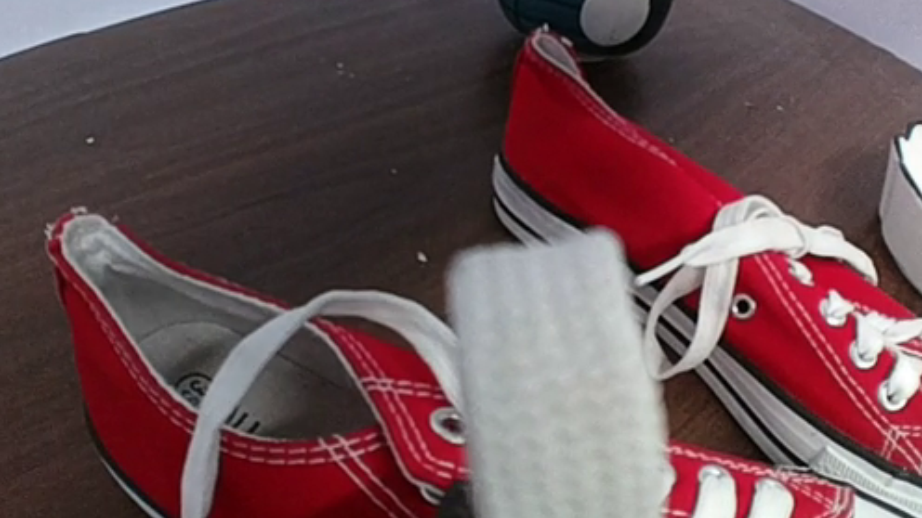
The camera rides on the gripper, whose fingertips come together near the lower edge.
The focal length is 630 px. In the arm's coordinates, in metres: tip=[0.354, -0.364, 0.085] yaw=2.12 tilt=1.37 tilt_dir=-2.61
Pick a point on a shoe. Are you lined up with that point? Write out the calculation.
Shoe: at (842, 383)
Spot straight below the gripper: below the picture
Gap right in the picture: about 0.105 m
Gap up in the picture: about 0.047 m
Picture right, in the arm's axes = (cos(yaw), sin(yaw)) = (cos(2.12), sin(2.12)) = (-0.522, 0.853)
Picture up, in the arm's axes = (-sin(yaw), cos(yaw)) = (-0.853, -0.522)
Move = gap right * picture right + gap up * picture up = 0.105 * (-0.522, 0.853) + 0.047 * (-0.853, -0.522) = (-0.095, 0.065) m
New position = tip + move = (0.354, -0.364) + (-0.095, 0.065) = (0.259, -0.299) m
Distance to move = sqrt((-0.095)^2 + 0.065^2) = 0.115 m
Lined up (within 0.02 m)? 0.115 >= 0.02, so no
